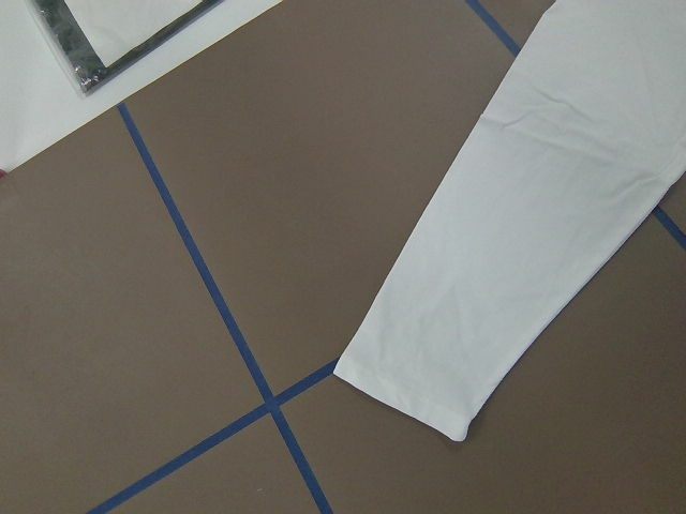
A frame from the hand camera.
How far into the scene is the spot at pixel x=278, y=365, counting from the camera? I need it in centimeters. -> It's roughly 48.1 cm from the lens.
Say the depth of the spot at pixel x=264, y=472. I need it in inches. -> The camera is 18.0 in from the spot at pixel x=264, y=472.
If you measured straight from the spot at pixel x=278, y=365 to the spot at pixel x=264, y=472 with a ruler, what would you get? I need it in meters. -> Somewhere around 0.097 m.
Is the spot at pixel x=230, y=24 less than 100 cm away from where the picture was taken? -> yep
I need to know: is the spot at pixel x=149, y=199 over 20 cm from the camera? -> yep
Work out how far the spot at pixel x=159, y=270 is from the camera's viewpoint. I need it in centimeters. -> Estimated at 52.7 cm.
